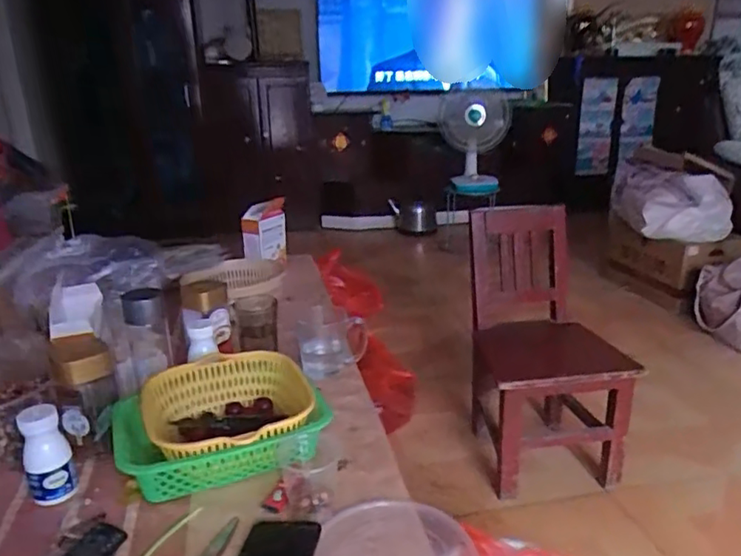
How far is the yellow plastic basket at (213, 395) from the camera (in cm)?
75.0
